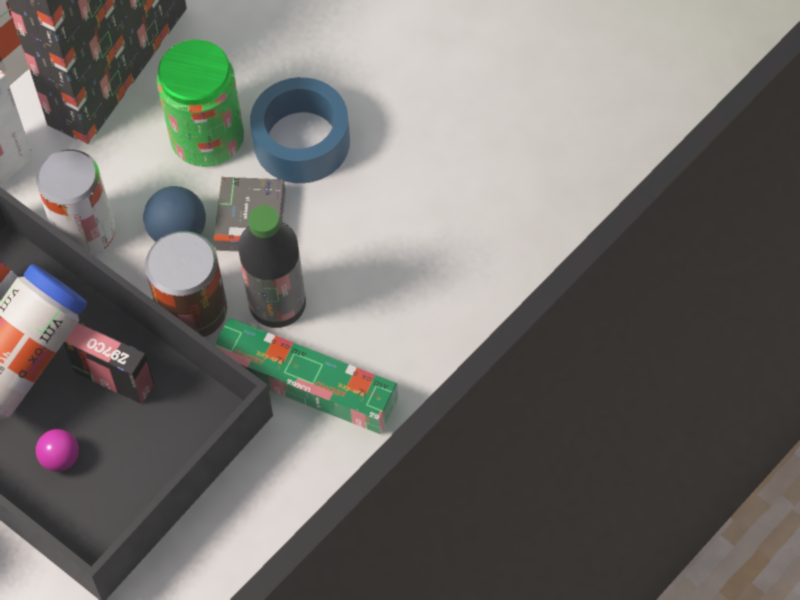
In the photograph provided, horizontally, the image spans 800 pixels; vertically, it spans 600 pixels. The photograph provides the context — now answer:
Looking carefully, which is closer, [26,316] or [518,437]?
[518,437]

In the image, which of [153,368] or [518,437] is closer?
[518,437]

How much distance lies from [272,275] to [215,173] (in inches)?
9.29

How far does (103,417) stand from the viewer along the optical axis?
2.282 metres

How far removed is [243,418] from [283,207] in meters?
0.283

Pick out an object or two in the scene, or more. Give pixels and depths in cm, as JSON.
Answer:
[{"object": "box", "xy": [109, 362], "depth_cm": 222.9}]

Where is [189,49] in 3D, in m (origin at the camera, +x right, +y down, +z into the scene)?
(-0.221, -0.264, 2.326)

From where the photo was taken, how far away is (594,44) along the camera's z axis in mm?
2480

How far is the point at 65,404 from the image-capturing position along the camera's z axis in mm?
2290

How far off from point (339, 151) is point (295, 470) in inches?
14.33

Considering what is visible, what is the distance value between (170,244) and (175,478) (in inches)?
9.67

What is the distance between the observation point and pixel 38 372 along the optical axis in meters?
2.219

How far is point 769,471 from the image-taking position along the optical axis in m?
3.168

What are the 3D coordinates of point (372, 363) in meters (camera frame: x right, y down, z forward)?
(-0.029, 0.066, 2.305)

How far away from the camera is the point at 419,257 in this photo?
2.361 meters

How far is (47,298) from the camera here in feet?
7.203

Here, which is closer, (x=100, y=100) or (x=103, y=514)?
(x=103, y=514)

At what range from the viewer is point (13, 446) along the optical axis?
2269 millimetres
